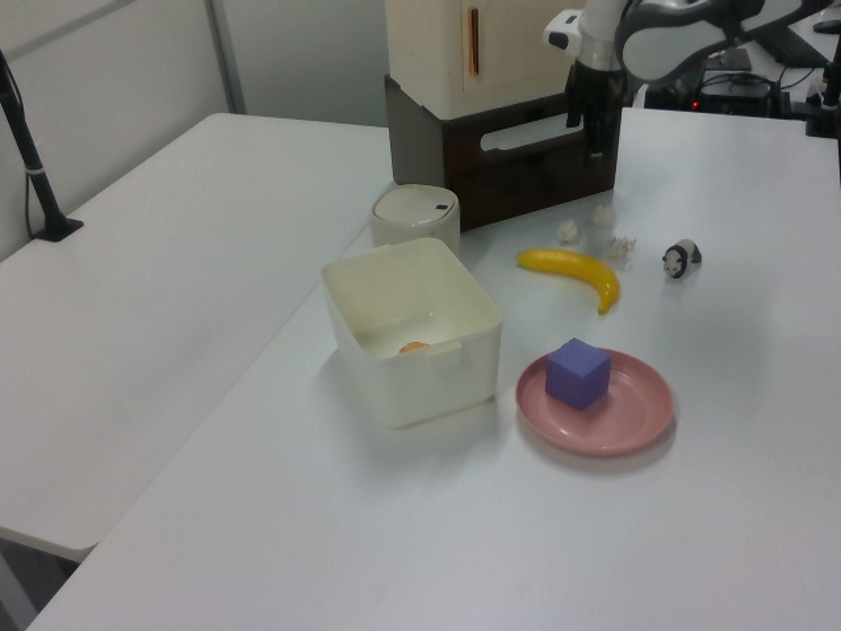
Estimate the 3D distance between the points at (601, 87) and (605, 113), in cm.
4.2
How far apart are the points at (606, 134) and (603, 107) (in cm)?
4.1
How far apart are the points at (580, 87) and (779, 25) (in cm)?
32.1
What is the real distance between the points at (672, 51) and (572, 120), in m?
0.347
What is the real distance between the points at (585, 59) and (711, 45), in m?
0.218
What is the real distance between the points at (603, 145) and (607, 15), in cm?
20.5
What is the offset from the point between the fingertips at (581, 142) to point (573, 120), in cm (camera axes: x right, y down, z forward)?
-1.0, -4.0, 1.6
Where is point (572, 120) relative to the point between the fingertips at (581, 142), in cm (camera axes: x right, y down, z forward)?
-1.2, -4.0, 1.5
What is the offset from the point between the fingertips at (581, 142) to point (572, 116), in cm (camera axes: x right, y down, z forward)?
-1.3, -4.4, 0.9
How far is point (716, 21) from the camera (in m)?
0.926
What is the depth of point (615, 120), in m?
1.175
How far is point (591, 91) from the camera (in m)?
1.167
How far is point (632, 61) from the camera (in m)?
0.995
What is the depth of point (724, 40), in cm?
93.8
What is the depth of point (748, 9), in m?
0.904
